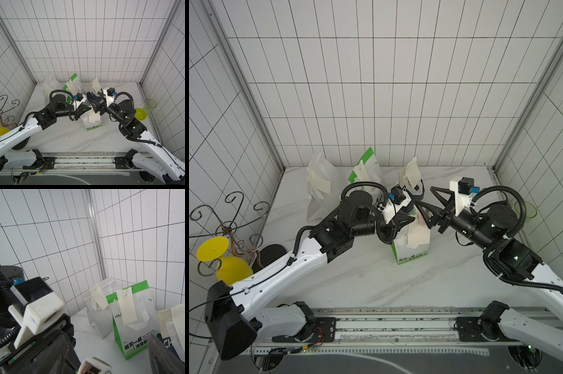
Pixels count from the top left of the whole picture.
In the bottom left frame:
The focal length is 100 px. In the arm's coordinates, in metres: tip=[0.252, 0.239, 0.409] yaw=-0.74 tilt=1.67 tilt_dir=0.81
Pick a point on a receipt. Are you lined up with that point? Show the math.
Receipt: at (127, 307)
Where the gripper would land if it went straight down: (112, 367)
Error right in the picture ≈ 0.058 m
Error up in the picture ≈ 0.300 m
Picture right, in the arm's axes = (cos(yaw), sin(yaw)) = (cos(-0.74), sin(-0.74)) = (0.738, -0.674)
Picture up, in the arm's axes = (-sin(yaw), cos(yaw)) = (0.674, 0.738)
Move = error right * picture right + error up * picture up = 0.058 * (0.738, -0.674) + 0.300 * (0.674, 0.738) = (0.245, 0.182) m
Goal = tip + move = (0.252, 0.239) + (0.245, 0.182) = (0.497, 0.421) m
Distance to move = sqrt(0.245^2 + 0.182^2) = 0.305 m
Lined up (within 0.02 m)? 0.305 >= 0.02, so no
